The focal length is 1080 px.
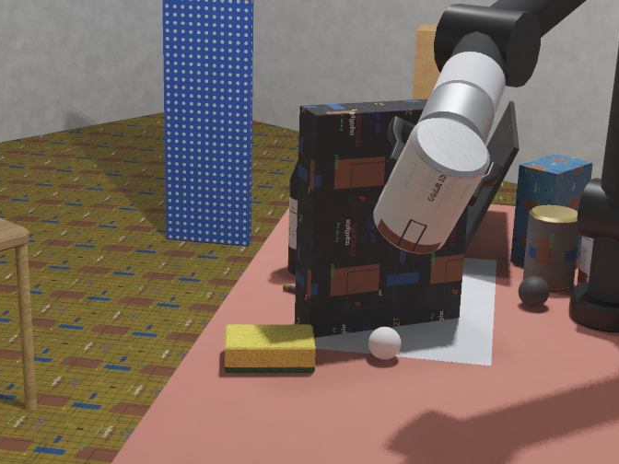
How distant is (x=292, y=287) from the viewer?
1.520 m

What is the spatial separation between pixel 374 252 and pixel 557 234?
0.309 meters

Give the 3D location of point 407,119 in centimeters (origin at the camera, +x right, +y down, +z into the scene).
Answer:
(12.1, -13.9, 133.0)

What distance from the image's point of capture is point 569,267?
60.90 inches

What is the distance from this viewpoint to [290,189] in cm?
156.3

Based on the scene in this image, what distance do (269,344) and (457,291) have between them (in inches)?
11.66

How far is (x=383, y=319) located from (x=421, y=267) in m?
0.083

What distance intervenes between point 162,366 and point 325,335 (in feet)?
5.260

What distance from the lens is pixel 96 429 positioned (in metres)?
2.589

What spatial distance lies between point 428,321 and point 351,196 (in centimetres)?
22.0

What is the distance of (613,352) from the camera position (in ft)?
4.471

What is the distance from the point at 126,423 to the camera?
103.22 inches

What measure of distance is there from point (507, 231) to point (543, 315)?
1.172 ft

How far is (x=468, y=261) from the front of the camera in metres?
1.663

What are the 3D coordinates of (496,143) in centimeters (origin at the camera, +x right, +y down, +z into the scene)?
(30.6, -14.5, 175.9)

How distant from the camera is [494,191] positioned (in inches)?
61.72

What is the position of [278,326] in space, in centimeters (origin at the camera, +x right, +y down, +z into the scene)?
(-3.8, 11.6, 133.1)

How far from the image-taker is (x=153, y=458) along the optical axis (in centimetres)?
109.3
